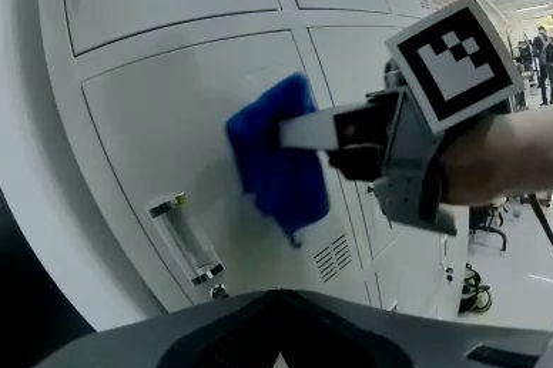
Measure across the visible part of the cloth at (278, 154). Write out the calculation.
Real span ≈ 14.1 cm
Edges: (263, 93), (298, 231)
Apparent span = √((298 - 263)² + (231 - 93)²) = 142 px
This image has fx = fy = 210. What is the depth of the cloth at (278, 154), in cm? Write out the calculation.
Depth = focal length × real span / apparent span = 210 × 14.1 / 142 = 20.9 cm
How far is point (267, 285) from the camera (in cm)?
27.2
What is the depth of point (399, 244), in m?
0.424
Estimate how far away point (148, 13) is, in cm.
17.7
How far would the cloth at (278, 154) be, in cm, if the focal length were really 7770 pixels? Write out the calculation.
Depth = focal length × real span / apparent span = 7770 × 14.1 / 142 = 771.5 cm
